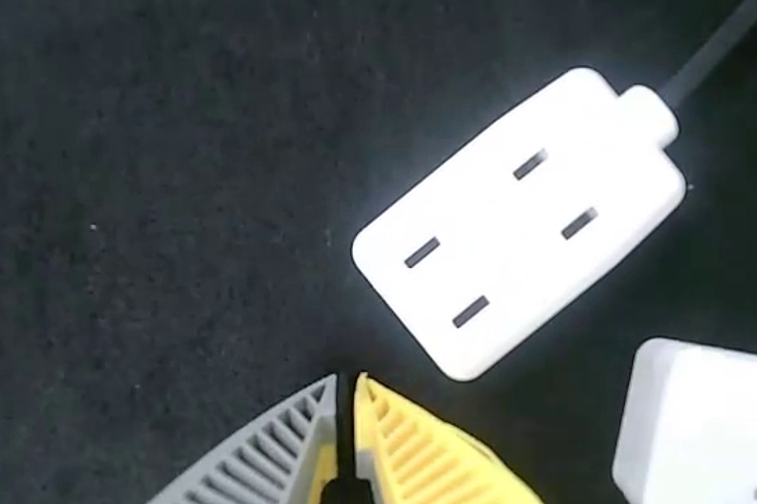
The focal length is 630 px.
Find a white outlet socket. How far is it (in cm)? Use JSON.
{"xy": [522, 257], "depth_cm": 9.7}
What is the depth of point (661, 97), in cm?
11.8
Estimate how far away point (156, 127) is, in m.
0.12
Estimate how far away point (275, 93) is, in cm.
11.9
